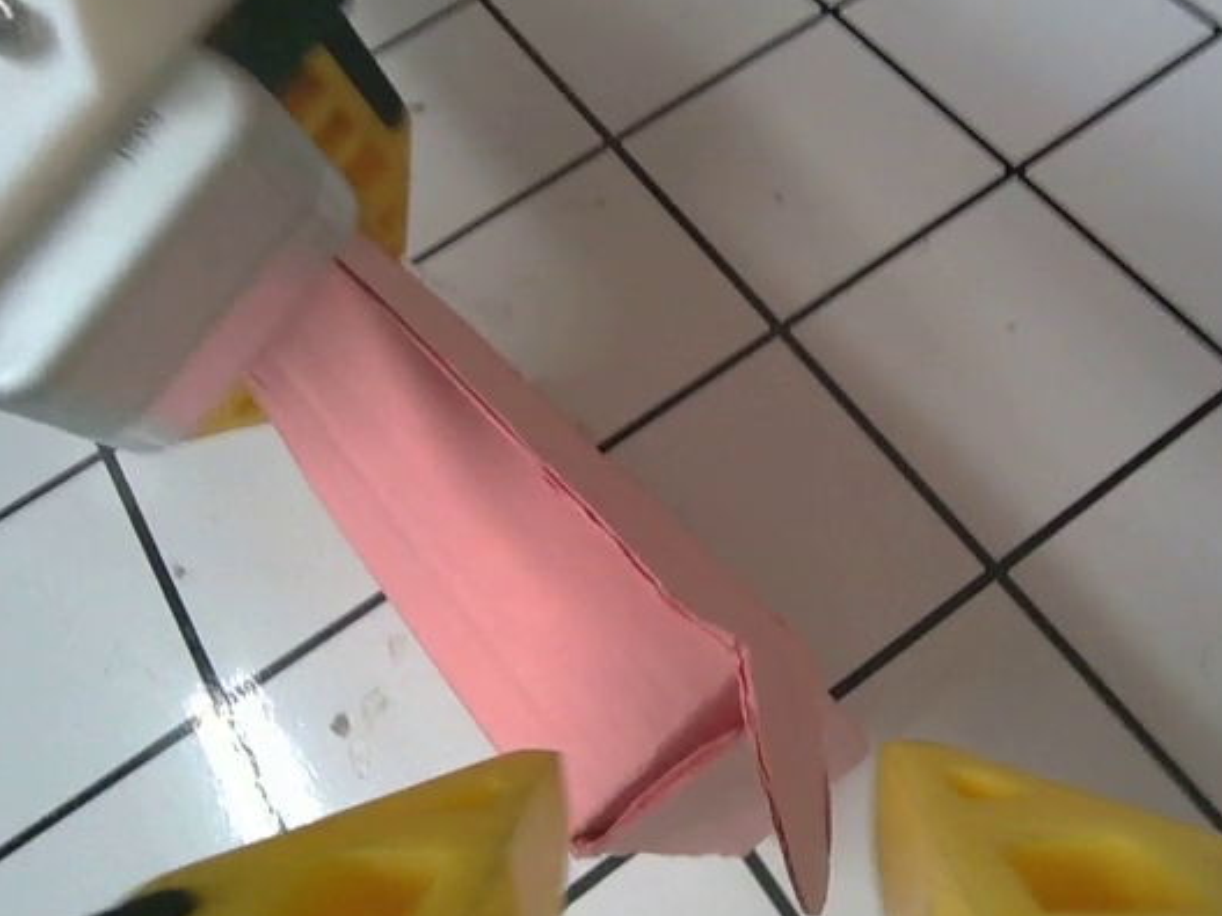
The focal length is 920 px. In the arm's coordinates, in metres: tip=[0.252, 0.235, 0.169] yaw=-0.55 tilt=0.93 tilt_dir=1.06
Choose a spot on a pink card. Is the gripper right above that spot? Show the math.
Pink card: pixel (592, 636)
Going straight down, the gripper lands at: (752, 865)
Gap right in the picture ≈ -0.022 m
Gap up in the picture ≈ 0.028 m
Picture right, in the arm's axes = (cos(yaw), sin(yaw)) = (cos(-0.55), sin(-0.55)) = (0.853, -0.523)
Picture up, in the arm's axes = (-sin(yaw), cos(yaw)) = (0.523, 0.853)
Move = gap right × picture right + gap up × picture up = -0.022 × (0.853, -0.523) + 0.028 × (0.523, 0.853) = (-0.004, 0.035) m
Goal = tip + move = (0.252, 0.235) + (-0.004, 0.035) = (0.248, 0.270) m
Length of the move = √((-0.004)² + 0.035²) = 0.035 m
Lined up (within 0.02 m)? 0.035 ≥ 0.02, so no
